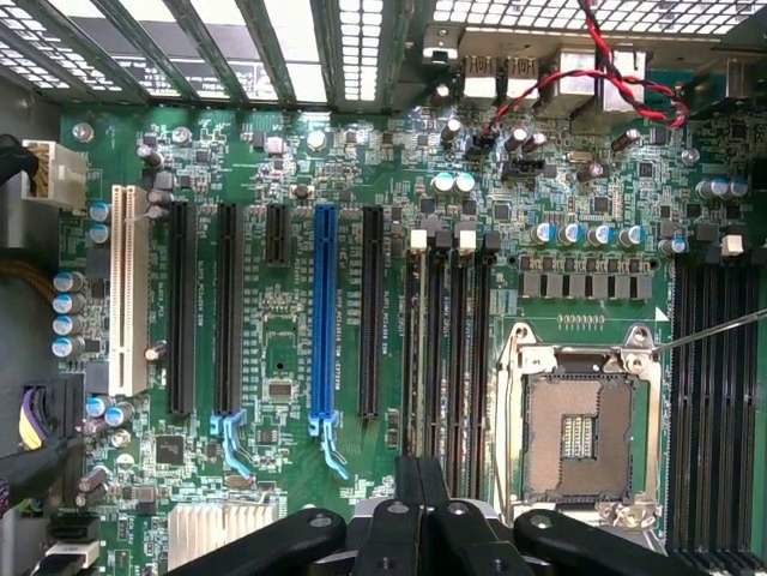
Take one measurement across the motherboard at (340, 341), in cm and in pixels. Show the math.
Physical span ~ 31.2 cm
Endpoints: (56, 341), (755, 341)
Span in pixels = 755 - 56 = 699 px
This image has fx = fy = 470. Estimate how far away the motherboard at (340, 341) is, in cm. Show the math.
Distance from the camera = focal length * physical span / span in pixels = 470 * 31.2 / 699 = 21.0 cm
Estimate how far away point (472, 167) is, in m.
0.214
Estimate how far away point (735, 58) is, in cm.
19.0
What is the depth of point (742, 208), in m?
0.220
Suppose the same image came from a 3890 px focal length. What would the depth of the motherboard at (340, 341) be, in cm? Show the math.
Distance from the camera = focal length * physical span / span in pixels = 3890 * 31.2 / 699 = 173.6 cm
